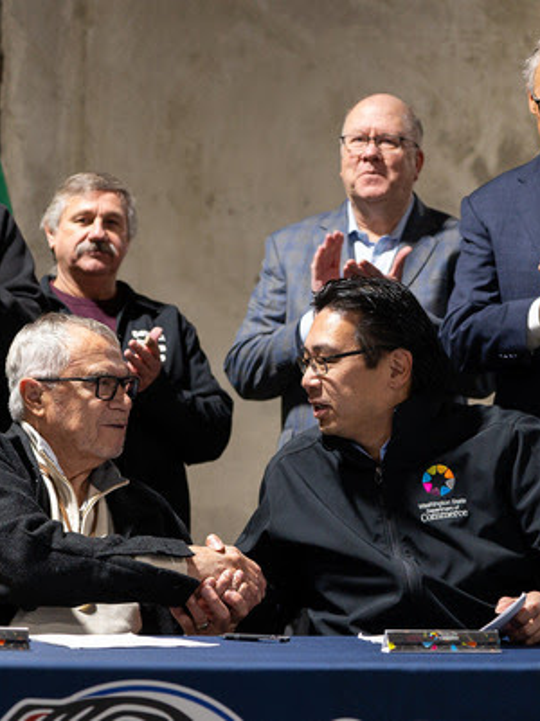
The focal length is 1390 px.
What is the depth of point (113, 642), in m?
2.204
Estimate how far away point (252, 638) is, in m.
2.359
